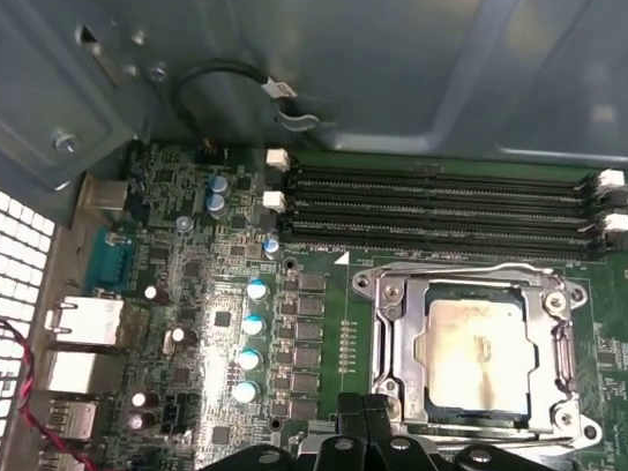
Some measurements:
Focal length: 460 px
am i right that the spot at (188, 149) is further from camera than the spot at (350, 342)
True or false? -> true
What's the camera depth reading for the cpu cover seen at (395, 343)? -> 18.6 centimetres
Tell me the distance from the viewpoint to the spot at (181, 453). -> 18.0 centimetres
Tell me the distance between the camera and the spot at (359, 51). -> 15.9 centimetres
